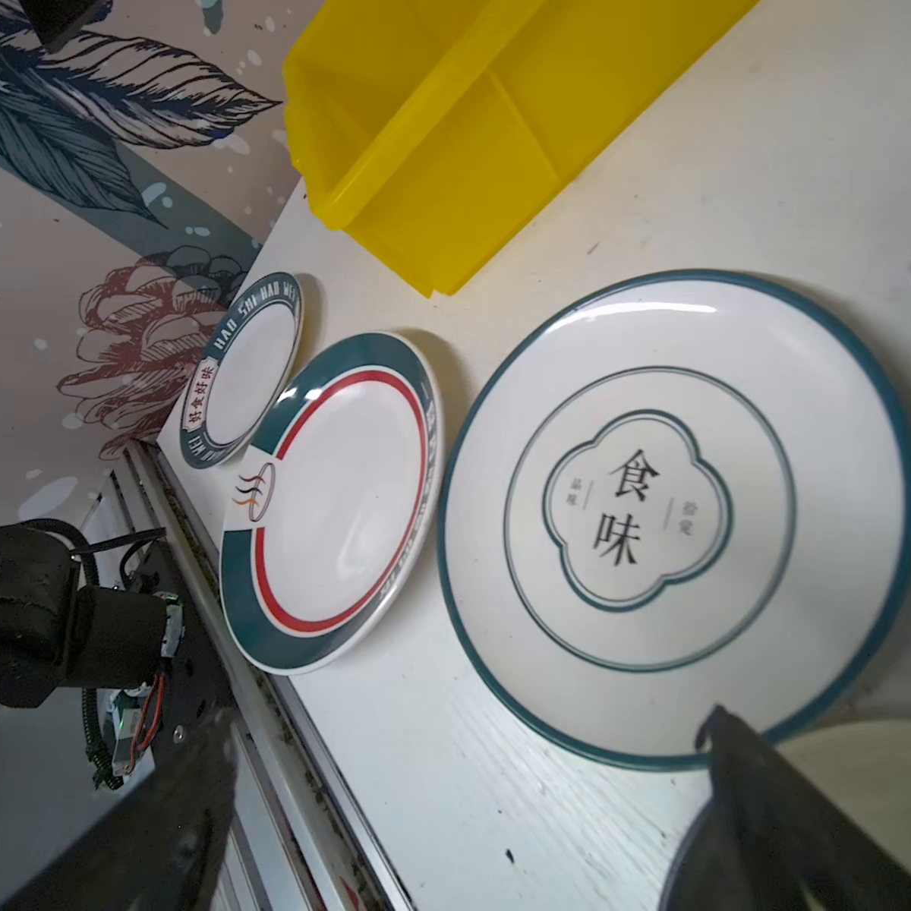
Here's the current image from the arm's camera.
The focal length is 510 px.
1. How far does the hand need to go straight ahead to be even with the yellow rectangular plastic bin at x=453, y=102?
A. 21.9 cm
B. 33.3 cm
A
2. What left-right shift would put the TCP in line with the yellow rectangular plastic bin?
Left 1.1 cm.
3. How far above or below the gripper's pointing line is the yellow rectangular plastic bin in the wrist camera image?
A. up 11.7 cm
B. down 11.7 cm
A
